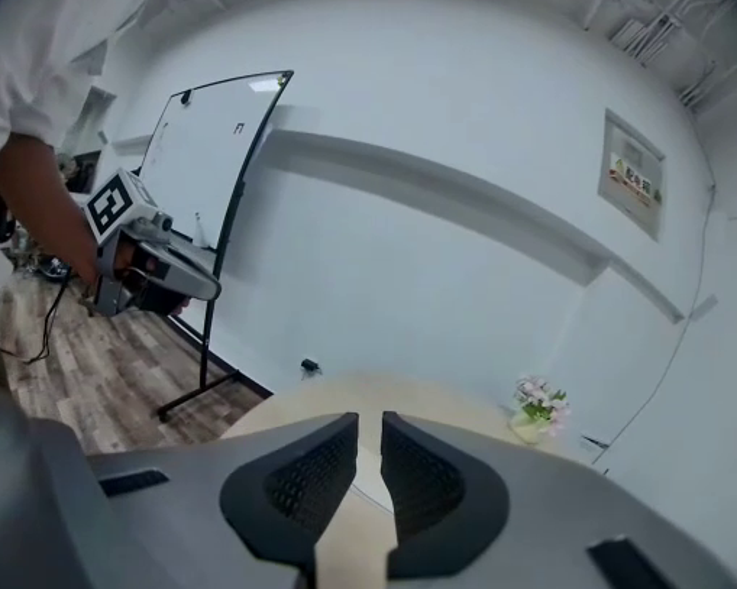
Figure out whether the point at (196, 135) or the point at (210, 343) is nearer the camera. Should be the point at (196, 135).
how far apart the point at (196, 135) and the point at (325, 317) About 122.4 cm apart.
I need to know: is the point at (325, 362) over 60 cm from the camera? Yep
